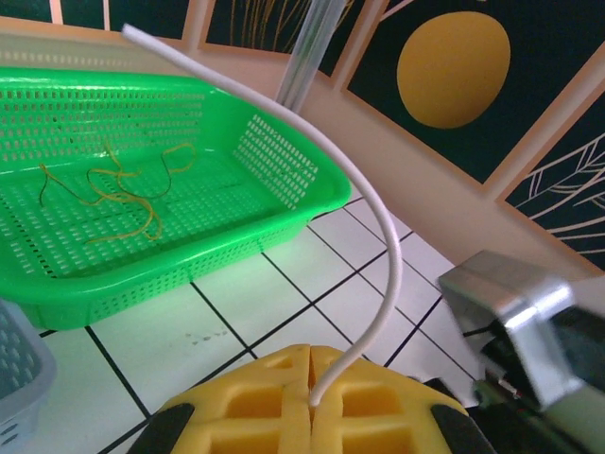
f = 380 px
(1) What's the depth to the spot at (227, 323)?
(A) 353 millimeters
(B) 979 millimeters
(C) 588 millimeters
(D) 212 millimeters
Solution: A
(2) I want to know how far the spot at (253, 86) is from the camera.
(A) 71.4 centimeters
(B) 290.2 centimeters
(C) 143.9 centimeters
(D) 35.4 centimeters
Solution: A
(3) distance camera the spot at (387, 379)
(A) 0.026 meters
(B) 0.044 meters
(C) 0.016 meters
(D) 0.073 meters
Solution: D
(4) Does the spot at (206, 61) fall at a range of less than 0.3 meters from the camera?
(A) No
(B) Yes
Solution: A
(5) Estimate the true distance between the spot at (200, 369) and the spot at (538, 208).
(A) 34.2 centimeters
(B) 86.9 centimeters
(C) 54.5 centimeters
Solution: C
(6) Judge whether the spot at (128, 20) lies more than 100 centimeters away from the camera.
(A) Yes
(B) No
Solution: B
